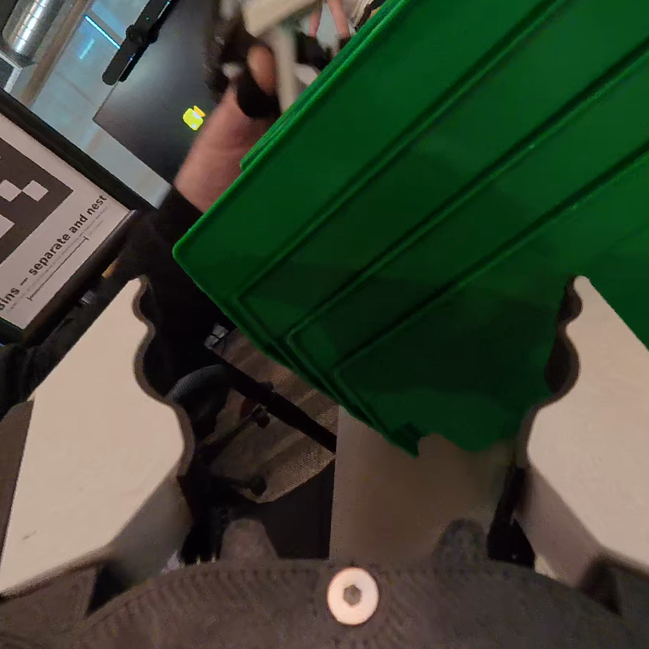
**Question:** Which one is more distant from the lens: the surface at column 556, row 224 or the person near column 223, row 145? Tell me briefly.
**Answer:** The person near column 223, row 145 is more distant.

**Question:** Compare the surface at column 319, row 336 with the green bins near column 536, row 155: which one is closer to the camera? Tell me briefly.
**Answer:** the green bins near column 536, row 155

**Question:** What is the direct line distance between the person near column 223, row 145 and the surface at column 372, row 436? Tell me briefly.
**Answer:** About 9.5 inches.

